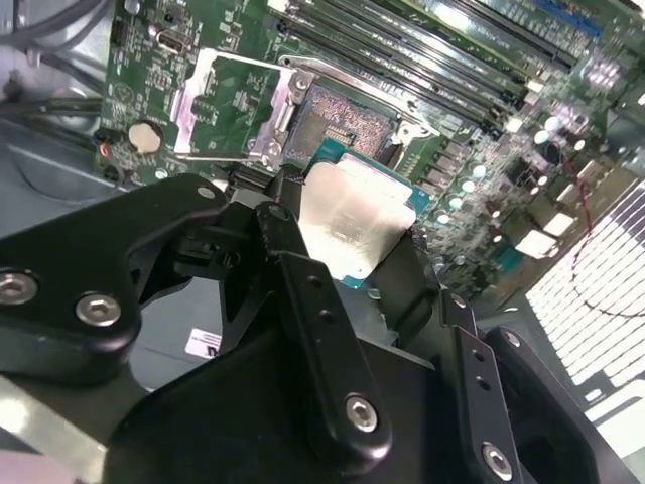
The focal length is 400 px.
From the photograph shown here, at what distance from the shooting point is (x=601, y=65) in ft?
0.747

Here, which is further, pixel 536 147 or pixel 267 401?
pixel 536 147

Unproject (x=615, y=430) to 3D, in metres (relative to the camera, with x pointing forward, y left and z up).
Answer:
(0.200, -0.149, -0.096)

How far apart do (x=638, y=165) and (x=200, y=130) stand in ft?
0.872

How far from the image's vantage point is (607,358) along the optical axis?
0.689 feet

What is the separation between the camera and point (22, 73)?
9.96 inches

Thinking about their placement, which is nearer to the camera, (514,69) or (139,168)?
(514,69)

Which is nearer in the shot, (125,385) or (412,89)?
(125,385)

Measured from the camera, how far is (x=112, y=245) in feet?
0.237

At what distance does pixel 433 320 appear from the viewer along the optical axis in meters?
0.111

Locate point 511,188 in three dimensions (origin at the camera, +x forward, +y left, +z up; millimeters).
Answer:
(274, -132, 36)

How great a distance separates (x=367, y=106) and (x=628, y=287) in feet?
0.579

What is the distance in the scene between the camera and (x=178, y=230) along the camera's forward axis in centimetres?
9.0

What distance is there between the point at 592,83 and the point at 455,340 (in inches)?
8.73

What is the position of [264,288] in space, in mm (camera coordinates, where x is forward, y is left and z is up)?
(92, 13, -11)

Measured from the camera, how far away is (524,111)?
0.740 feet

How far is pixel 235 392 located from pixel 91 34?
25.9 cm

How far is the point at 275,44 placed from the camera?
226mm

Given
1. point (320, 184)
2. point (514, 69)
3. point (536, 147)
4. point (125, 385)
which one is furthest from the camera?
point (536, 147)

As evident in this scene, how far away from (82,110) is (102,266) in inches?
9.57

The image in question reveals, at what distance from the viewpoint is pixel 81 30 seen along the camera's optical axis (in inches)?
9.27

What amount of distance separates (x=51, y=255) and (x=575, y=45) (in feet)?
0.877

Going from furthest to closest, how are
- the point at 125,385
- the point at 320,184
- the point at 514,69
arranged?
the point at 514,69
the point at 320,184
the point at 125,385
